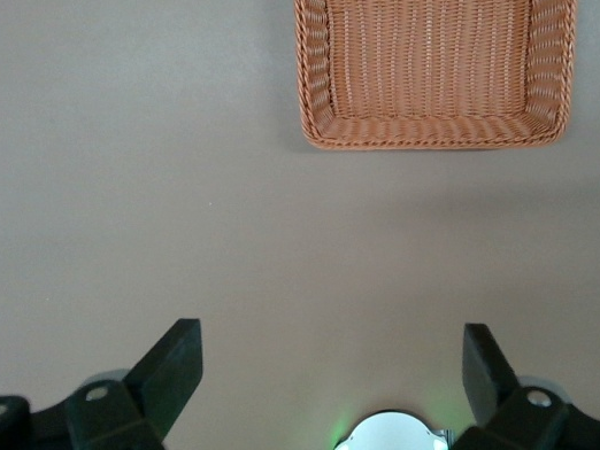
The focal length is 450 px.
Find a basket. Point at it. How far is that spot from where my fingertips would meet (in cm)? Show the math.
Where the fingertips would meet: at (333, 347), depth ≈ 16.4 cm
Basket: at (432, 45), depth ≈ 60.8 cm
Forward = object depth - fingertip depth = 60.8 - 16.4 = 44.4 cm
Right of the fingertips ≈ 10.8 cm
Down from the fingertips ≈ -24.6 cm
Straight-line distance = sqrt(forward^2 + right^2 + down^2) = sqrt(44.4^2 + 10.8^2 + (-24.6)^2) = 51.9 cm
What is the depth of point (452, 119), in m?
0.63
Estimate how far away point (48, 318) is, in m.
0.69
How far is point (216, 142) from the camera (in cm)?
63.7
